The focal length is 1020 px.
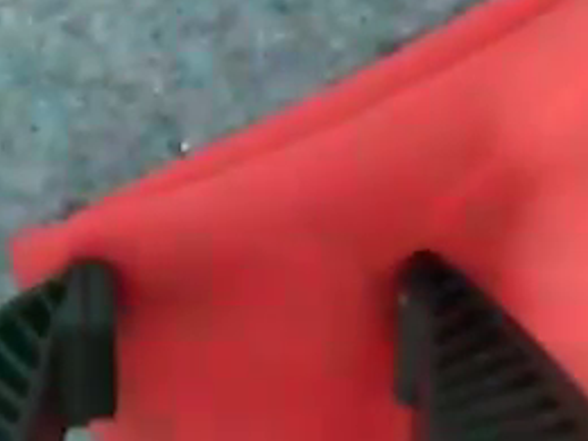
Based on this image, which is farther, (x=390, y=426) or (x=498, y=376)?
(x=390, y=426)

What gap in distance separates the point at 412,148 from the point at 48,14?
4.6cm

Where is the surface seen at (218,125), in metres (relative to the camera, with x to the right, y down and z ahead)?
(-0.009, -0.012, 0.125)

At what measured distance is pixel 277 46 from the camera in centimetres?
12.4

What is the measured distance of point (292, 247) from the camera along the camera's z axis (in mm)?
119

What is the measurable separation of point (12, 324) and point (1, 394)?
0.035 feet

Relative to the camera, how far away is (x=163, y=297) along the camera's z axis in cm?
12.0

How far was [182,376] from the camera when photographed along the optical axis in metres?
0.122

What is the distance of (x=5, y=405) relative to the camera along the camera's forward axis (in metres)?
0.100

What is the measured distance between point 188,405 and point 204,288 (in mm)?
14

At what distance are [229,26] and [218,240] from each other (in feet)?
0.087

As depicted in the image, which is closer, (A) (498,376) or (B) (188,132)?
(A) (498,376)

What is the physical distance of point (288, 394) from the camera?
12.4 cm

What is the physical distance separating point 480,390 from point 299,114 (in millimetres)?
39

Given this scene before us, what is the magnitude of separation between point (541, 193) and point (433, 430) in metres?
0.037

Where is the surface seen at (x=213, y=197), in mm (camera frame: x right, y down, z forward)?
(-9, -3, 118)

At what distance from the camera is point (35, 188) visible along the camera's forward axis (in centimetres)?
12.4

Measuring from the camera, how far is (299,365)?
123 mm

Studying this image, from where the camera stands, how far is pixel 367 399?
0.125 m

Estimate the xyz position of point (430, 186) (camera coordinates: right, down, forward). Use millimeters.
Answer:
(16, -4, 120)
